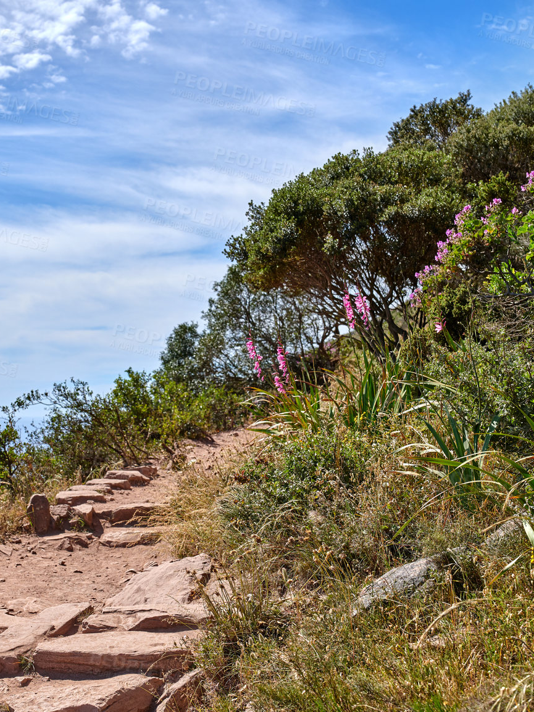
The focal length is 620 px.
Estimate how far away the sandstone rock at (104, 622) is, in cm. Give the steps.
Edge pixels: (81, 625), (122, 620)
Actual size ≈ 27.4 cm
Apparent size = √((122 − 81)² + (625 − 620)²) = 41 px
Distance from the camera = focal length × actual size / apparent size = 620 × 27.4 / 41 = 414.3 cm
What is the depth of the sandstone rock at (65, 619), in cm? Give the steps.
Edge pixels: (46, 635), (87, 602)
Actual size ≈ 36.3 cm
Apparent size = √((87 − 46)² + (635 − 602)²) = 53 px
Distance from the camera = focal length × actual size / apparent size = 620 × 36.3 / 53 = 424.6 cm
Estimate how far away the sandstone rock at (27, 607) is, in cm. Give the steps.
Edge pixels: (5, 606), (50, 605)
Actual size ≈ 37.1 cm
Apparent size = √((50 − 5)² + (606 − 605)²) = 45 px
Distance from the camera = focal length × actual size / apparent size = 620 × 37.1 / 45 = 511.2 cm
